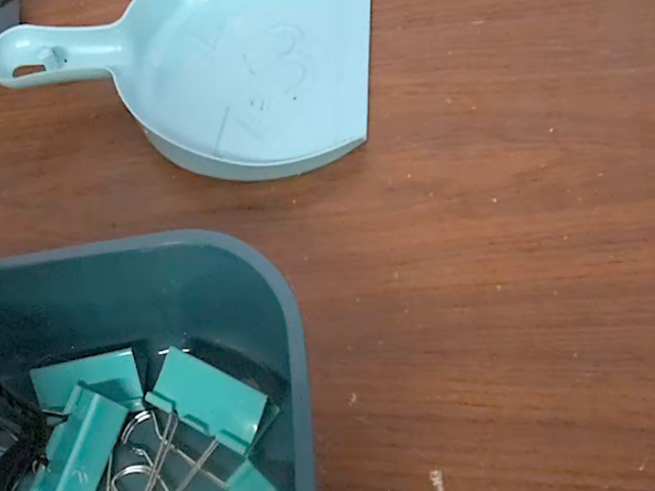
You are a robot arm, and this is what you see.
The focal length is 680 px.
Q1. distance camera the surface at [53, 189]
Report lengths in cm. Leave out the unit.
A1. 38.0

Q2. distance camera the surface at [622, 172]
Report lengths in cm. Leave out the unit.
A2. 34.7

Q3. distance camera the surface at [622, 103]
Report lengths in cm. Leave out the unit.
A3. 36.7

Q4. distance camera the surface at [250, 412]
Report lengths in cm. Leave out the unit.
A4. 28.0

Q5. distance camera the surface at [127, 175]
Report lengths in cm. Leave out the unit.
A5. 37.8

Q6. distance camera the surface at [46, 205]
Report lengths in cm. Leave out the unit.
A6. 37.5

